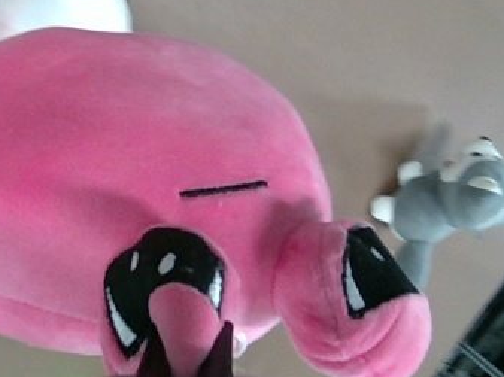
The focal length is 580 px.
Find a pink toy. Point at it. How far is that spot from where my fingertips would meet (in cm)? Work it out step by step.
Where the fingertips would meet: pixel (190, 375), depth ≈ 16.4 cm
Pink toy: pixel (90, 167), depth ≈ 18.7 cm
Ahead = object depth − fingertip depth = 18.7 − 16.4 = 2.3 cm
Right of the fingertips ≈ -3.4 cm
Down from the fingertips ≈ -5.9 cm
Straight-line distance = √(ahead² + right² + down²) = √(2.3² + (-3.4)² + (-5.9)²) = 7.2 cm
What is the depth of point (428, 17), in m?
0.795
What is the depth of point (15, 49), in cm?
20.6
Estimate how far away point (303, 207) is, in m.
0.201
